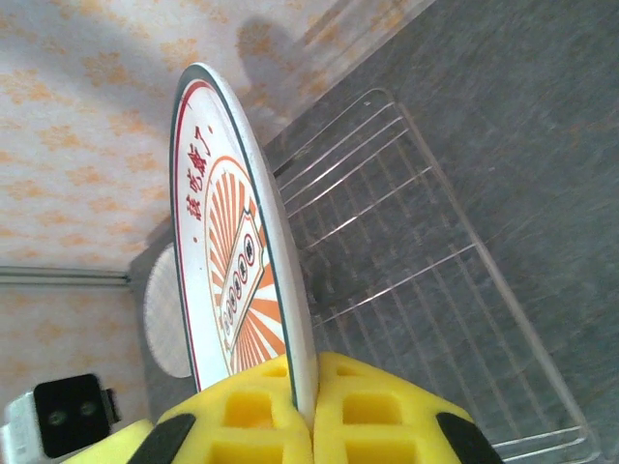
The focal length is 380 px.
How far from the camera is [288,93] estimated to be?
590 mm

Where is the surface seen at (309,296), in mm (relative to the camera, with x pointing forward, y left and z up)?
(579, 7, -103)

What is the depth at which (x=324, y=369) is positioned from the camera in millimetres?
79

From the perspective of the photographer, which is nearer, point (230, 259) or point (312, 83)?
point (230, 259)

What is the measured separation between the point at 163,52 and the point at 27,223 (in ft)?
1.47

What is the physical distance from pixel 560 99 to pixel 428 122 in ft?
0.48

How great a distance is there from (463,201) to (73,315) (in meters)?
0.86

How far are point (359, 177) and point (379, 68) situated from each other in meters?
0.17

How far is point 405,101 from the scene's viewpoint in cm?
52.1

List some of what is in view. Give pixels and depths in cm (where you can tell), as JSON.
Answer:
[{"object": "plate", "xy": [227, 242], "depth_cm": 16.3}, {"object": "wire rack", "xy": [426, 280]}]

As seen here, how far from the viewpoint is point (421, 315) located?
47.0 cm

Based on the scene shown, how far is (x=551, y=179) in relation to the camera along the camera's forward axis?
0.40 m

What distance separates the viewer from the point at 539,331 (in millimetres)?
392

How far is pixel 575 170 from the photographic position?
39.0 cm

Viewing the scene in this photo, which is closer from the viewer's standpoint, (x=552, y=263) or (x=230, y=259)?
(x=230, y=259)

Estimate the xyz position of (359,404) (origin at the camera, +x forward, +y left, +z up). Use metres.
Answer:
(0.071, -0.009, -0.033)

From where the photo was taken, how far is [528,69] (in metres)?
0.43

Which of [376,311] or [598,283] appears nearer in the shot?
[598,283]
